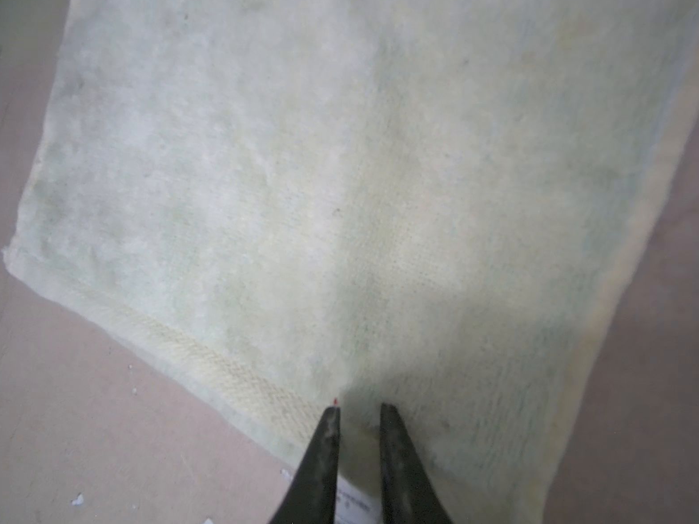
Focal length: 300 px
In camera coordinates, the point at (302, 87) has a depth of 10.7 centimeters.
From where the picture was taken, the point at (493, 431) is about 8.6 centimeters away.
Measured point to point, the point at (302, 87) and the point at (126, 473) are 17.9 centimeters apart.
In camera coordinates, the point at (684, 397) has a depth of 7.6 centimeters.
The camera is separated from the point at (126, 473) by 14.6 centimeters.
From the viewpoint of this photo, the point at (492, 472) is 8.6 centimeters away.
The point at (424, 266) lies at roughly 9.3 centimeters from the camera.
